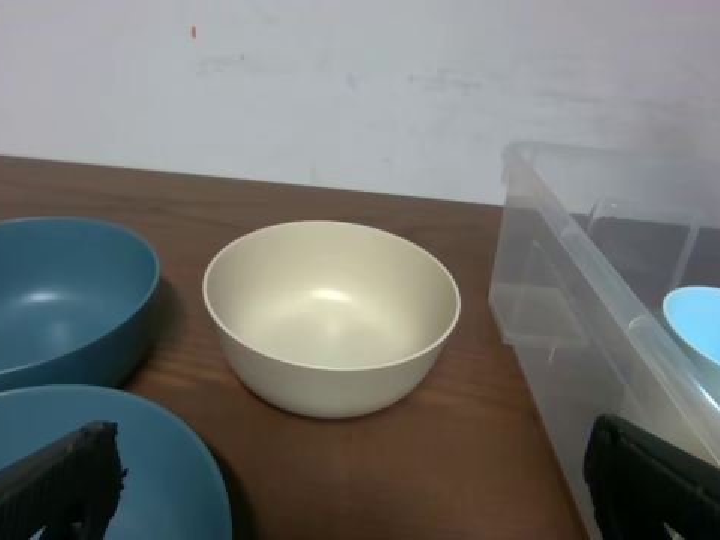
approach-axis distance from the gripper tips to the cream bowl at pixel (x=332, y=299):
10.9 inches
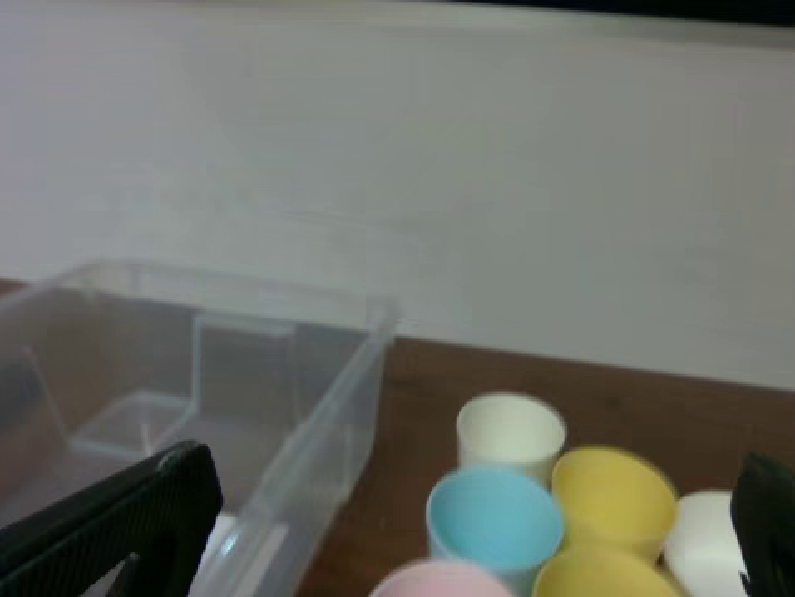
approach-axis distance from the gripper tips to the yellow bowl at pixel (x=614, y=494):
8.0 inches
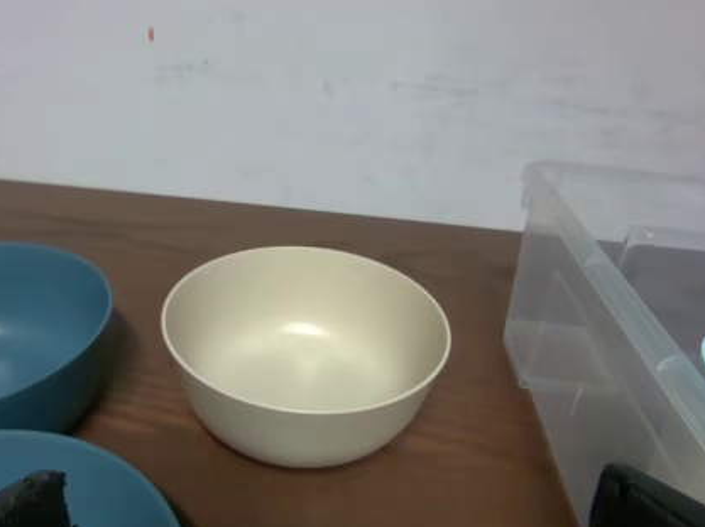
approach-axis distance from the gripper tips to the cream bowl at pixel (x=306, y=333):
10.6 inches
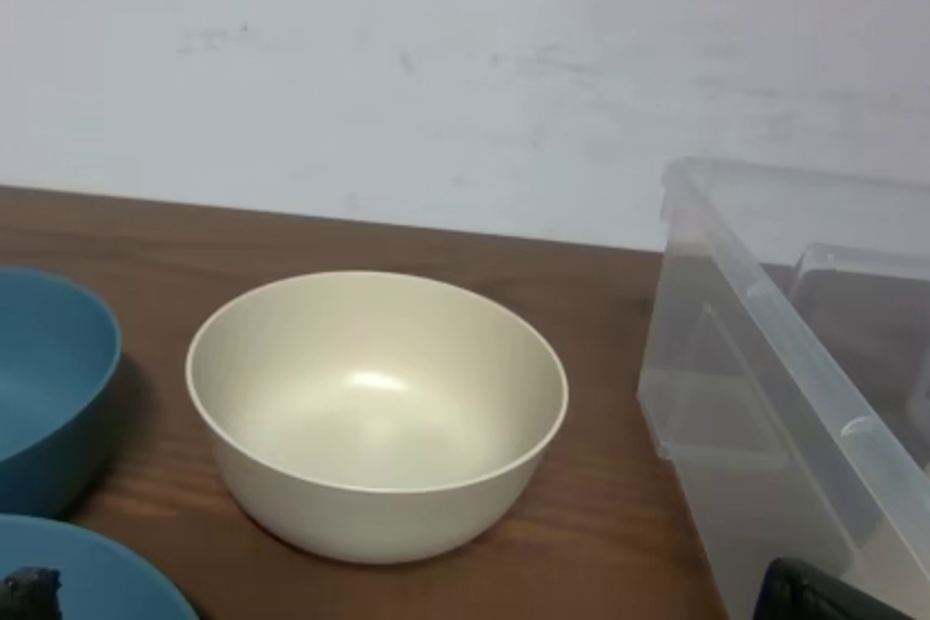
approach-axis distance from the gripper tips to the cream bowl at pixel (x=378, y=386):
10.6 inches
